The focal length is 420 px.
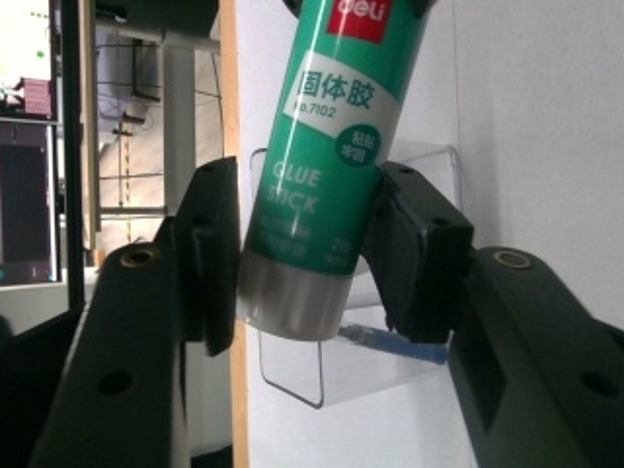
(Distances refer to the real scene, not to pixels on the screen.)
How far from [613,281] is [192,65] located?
2110mm

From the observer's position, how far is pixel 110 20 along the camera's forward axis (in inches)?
68.51

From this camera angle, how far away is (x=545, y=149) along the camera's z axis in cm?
20.8

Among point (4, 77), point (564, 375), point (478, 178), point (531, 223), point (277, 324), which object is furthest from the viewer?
point (4, 77)

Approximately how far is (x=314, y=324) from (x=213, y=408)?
1.702 meters

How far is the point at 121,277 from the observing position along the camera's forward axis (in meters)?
0.066

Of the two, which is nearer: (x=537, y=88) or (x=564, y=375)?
(x=564, y=375)

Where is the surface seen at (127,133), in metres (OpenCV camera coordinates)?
(-1.321, -0.719, 2.921)

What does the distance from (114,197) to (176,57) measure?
4.099 ft

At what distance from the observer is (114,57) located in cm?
277.4

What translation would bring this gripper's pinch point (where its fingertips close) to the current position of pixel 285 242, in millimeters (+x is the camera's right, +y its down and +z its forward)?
(-1, 6, -23)

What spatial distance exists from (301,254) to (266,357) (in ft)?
0.541

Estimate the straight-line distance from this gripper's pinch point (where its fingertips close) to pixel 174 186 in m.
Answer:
1.834

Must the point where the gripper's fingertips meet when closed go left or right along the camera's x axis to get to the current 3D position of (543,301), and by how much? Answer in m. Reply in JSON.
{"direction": "right", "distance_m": 0.038}

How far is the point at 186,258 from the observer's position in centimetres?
7.5

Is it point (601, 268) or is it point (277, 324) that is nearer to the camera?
point (277, 324)

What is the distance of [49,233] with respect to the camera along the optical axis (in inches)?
62.04

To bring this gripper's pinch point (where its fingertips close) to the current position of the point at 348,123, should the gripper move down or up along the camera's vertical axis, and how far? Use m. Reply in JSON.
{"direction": "up", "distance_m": 0.017}

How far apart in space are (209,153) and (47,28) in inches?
38.60

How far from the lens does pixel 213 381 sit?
162.0 centimetres

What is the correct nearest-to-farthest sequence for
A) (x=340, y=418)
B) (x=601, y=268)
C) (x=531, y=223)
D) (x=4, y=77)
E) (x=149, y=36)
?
(x=601, y=268)
(x=531, y=223)
(x=340, y=418)
(x=4, y=77)
(x=149, y=36)

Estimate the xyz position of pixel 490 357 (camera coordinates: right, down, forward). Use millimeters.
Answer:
(26, 18, 64)

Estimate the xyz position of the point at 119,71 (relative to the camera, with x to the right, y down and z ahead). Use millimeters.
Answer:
(-1332, -1129, 2816)

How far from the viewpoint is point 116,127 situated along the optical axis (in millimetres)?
2907

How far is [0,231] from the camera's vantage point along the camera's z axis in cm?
149.5

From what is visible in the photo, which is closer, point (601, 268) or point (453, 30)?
point (601, 268)

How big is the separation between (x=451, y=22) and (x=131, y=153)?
9.806ft
